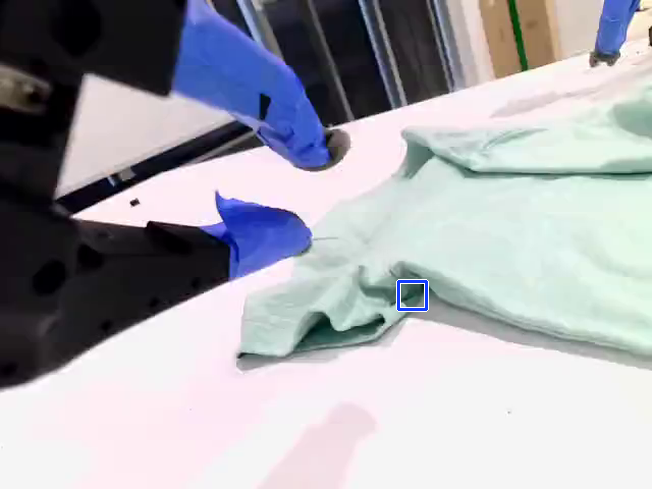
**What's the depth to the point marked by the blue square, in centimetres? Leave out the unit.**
16.8

